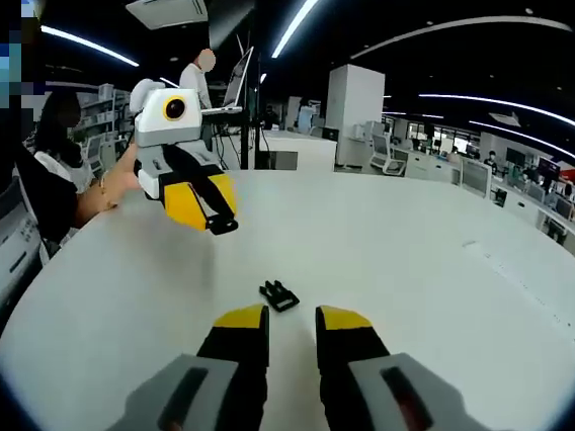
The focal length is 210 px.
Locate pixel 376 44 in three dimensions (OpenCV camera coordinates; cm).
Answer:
(155.8, -310.8, 267.0)

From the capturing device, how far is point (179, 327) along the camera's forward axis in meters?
0.12

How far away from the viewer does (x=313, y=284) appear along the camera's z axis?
178mm

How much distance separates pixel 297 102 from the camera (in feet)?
16.11

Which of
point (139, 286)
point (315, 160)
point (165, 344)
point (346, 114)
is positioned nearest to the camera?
point (165, 344)

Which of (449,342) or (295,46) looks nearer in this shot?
(449,342)

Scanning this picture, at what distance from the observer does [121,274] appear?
154 mm

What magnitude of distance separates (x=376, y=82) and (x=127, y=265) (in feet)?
17.65

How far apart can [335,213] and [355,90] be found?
15.895 feet

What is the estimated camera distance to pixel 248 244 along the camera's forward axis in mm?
231

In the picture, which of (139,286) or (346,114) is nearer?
(139,286)

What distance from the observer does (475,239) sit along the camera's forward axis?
27.8 cm

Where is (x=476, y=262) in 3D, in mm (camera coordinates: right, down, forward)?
(267, 68, 209)

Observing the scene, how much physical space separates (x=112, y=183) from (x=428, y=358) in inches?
16.48

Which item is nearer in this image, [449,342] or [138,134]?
[449,342]

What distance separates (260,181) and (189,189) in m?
0.30

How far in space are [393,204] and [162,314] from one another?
42.4 centimetres

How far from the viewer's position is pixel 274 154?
204.0 centimetres

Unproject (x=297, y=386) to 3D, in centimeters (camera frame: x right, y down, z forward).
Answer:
(0.4, 9.7, 9.2)

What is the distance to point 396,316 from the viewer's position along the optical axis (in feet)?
0.47

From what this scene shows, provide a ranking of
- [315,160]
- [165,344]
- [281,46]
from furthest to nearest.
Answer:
[281,46] > [315,160] > [165,344]

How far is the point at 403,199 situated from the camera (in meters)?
0.44

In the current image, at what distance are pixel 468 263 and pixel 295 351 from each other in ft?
0.85
